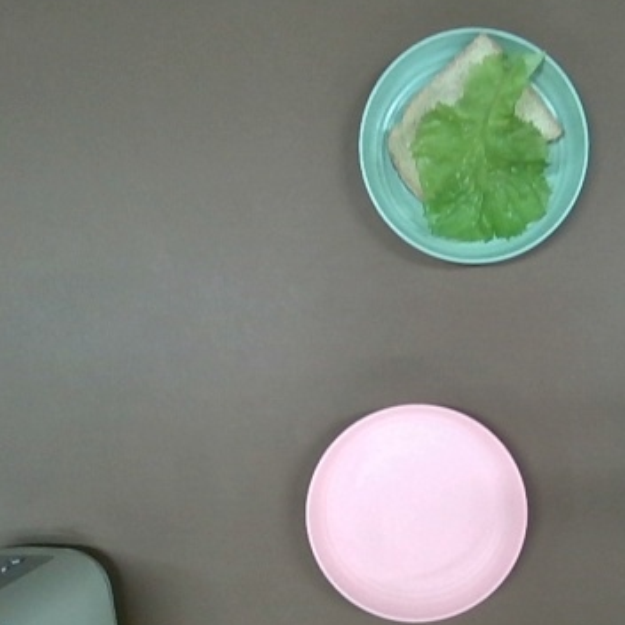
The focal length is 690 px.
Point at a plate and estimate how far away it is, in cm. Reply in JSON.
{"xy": [418, 494], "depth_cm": 64.0}
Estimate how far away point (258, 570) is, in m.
0.651
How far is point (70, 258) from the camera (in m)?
0.625
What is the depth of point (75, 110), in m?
0.614
